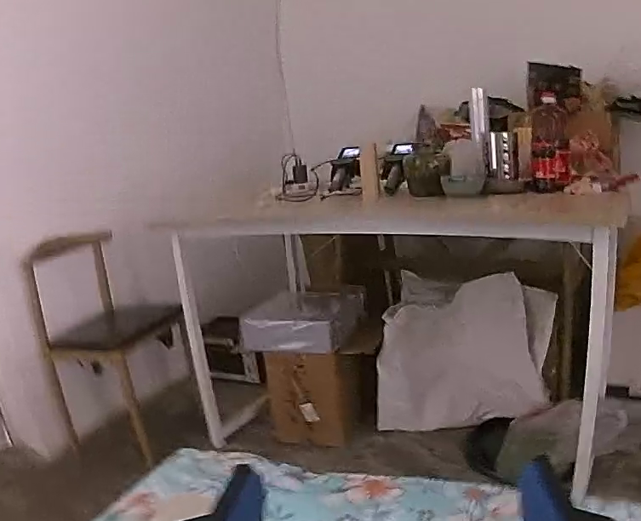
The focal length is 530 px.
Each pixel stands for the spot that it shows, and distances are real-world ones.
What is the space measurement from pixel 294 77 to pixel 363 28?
18.31 inches

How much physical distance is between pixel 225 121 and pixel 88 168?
30.56 inches

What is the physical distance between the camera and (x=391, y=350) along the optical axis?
59.53 inches

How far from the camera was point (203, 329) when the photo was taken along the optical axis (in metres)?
2.179

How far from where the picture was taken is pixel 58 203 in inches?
69.02

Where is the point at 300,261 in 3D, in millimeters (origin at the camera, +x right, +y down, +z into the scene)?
(-78, 4, 2088)

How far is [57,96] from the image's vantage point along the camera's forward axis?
1.727m

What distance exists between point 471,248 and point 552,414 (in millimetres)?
890

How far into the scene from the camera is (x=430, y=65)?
2.239 metres

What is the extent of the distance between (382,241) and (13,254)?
1559 mm

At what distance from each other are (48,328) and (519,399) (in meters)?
1.599

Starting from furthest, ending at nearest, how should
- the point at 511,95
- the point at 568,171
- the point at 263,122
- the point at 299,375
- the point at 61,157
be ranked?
the point at 263,122, the point at 511,95, the point at 61,157, the point at 299,375, the point at 568,171

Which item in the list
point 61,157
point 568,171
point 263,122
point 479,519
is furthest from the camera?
point 263,122

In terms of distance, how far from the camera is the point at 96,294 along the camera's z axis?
1843 millimetres

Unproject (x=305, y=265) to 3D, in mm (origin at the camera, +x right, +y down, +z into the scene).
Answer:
(-61, 18, 2098)

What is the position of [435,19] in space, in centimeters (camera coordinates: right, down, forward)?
(48.5, -112.5, 219.0)

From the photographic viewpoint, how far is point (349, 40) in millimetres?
2452

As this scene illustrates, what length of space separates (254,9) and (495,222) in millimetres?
2132

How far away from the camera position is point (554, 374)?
1.544 metres

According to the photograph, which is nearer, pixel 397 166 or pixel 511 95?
pixel 397 166

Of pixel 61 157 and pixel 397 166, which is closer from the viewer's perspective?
pixel 397 166

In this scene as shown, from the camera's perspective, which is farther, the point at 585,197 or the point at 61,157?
the point at 61,157

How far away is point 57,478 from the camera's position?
147.2 cm
